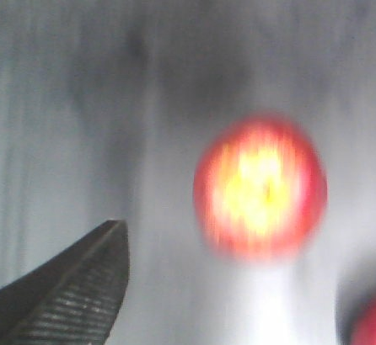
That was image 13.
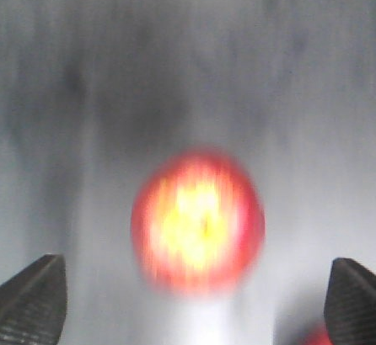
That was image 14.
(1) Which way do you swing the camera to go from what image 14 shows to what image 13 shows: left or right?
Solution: left
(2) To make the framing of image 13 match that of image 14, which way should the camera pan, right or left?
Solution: right
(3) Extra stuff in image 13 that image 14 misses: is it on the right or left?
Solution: left
